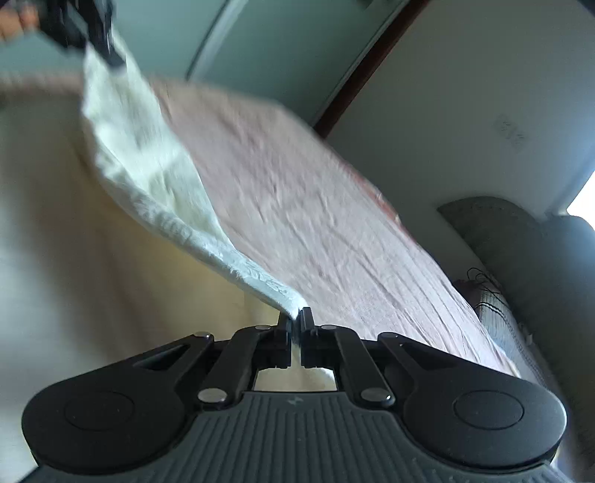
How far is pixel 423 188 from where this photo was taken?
1203 millimetres

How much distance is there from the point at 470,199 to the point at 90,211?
1310 mm

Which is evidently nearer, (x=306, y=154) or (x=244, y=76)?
(x=306, y=154)

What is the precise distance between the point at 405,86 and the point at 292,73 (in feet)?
1.890

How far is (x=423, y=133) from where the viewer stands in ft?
3.774

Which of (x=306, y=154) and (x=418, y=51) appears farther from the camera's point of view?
(x=418, y=51)

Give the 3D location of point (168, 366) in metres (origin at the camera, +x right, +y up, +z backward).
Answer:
(-0.038, -0.036, -0.072)

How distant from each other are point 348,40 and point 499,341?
4.436 ft

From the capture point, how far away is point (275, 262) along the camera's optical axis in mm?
274

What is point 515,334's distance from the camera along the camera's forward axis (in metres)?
0.749

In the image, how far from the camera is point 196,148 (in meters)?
0.329

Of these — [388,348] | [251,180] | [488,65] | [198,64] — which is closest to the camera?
[388,348]

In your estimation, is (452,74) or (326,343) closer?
(326,343)

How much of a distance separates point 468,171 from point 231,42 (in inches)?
43.77

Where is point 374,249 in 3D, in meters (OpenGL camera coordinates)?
(0.122, -0.003, -0.411)

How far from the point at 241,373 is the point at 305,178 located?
1.317 ft

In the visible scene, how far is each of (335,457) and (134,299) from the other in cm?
17.4

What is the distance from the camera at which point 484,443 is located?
1.32 inches

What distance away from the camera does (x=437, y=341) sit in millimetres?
343

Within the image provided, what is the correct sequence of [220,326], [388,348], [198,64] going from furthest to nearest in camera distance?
[198,64]
[220,326]
[388,348]

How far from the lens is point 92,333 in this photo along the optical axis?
134 millimetres

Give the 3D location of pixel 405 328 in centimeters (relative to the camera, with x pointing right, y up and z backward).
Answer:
(14.0, -10.3, -31.9)

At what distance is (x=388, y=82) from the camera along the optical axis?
1.189 meters
